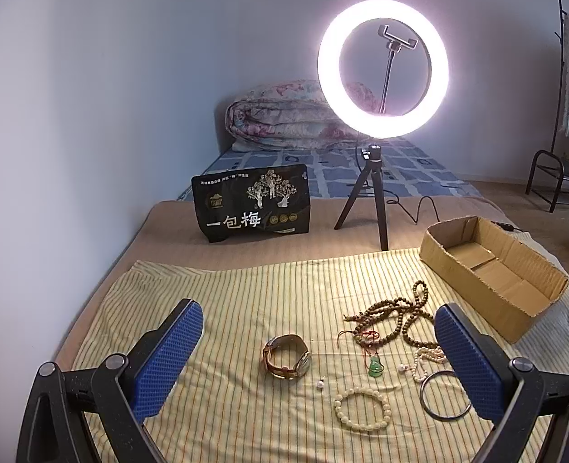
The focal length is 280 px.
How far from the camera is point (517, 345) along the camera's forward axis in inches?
10.92

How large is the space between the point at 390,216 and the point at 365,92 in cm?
76.8

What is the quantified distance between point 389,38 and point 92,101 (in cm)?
57.0

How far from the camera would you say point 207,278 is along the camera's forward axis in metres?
0.475

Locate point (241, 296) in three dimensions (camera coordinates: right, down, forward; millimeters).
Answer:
(-69, 103, 435)

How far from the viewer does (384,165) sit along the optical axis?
1047 mm

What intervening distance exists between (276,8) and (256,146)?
0.979m

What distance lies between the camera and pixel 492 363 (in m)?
0.059

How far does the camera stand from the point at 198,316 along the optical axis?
0.353 feet

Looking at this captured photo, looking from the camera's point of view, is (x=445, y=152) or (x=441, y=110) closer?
(x=441, y=110)

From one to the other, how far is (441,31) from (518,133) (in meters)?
1.026

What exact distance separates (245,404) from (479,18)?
91.86 inches

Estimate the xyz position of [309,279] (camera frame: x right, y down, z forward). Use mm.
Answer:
(41, 81, 466)

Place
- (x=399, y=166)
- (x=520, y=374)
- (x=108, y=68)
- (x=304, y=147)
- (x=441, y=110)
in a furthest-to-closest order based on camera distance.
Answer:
1. (x=441, y=110)
2. (x=304, y=147)
3. (x=399, y=166)
4. (x=108, y=68)
5. (x=520, y=374)

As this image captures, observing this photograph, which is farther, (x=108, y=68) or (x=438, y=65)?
(x=108, y=68)

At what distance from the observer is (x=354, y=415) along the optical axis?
25.5 cm

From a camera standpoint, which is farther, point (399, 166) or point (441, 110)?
point (441, 110)

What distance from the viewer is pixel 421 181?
0.888m

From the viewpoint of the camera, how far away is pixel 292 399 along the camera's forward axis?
281 millimetres

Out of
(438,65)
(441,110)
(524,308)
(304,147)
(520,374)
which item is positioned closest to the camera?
(520,374)

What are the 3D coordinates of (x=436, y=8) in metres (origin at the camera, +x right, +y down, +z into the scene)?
(0.950, -1.477, 1.194)

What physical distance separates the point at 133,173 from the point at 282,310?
494mm

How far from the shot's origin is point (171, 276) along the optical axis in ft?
1.569
